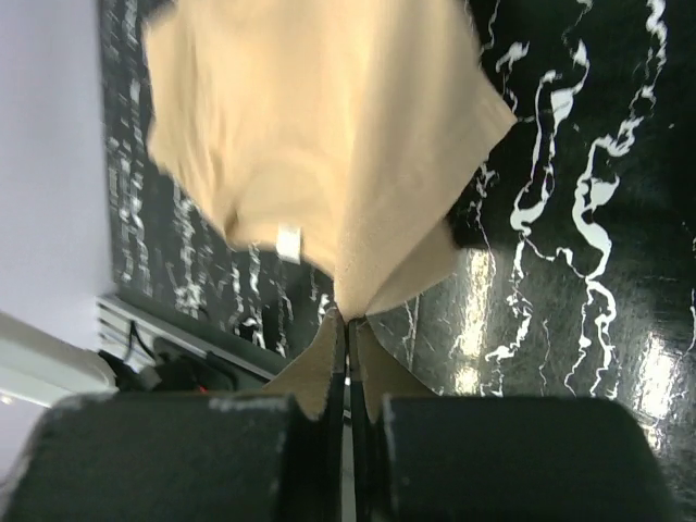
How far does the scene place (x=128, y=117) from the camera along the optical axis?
61.6cm

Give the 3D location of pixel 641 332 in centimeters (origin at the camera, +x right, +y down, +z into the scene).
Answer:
(17.8, 4.1, 25.9)

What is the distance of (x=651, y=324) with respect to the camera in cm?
25.5

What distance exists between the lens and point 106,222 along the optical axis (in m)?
0.715

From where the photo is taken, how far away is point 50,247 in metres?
0.694

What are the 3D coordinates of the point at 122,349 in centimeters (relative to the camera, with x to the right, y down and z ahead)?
(-40.0, 14.6, 73.4)

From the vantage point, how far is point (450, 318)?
0.339 meters

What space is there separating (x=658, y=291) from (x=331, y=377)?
0.248 meters

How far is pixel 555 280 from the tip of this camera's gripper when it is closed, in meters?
0.195

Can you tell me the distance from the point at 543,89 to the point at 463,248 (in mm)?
120

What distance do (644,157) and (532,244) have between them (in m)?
0.082

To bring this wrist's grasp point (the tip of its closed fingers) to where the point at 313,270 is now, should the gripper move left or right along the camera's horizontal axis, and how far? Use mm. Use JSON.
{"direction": "left", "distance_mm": 37}

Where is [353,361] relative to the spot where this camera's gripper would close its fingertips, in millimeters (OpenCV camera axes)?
(2, 3, -49)

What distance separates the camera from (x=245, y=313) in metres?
0.505

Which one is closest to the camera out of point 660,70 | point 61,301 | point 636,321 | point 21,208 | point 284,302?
point 660,70

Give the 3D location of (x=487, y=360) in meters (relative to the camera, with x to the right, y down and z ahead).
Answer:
(0.103, 0.072, 0.324)

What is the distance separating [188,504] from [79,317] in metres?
0.867

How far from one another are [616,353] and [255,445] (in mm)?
298

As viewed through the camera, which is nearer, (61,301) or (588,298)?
(588,298)

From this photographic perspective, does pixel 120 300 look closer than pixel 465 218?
No

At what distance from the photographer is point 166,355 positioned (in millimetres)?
614

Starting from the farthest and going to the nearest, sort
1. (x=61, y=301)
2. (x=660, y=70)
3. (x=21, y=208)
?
(x=61, y=301), (x=21, y=208), (x=660, y=70)

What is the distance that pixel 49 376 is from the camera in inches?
15.74

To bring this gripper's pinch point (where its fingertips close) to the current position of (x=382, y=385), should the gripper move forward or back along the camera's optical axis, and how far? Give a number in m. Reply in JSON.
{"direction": "back", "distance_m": 0.066}

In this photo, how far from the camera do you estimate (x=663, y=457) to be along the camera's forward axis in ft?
0.856

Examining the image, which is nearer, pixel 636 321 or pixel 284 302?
pixel 636 321

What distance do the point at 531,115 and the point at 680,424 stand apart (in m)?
0.212
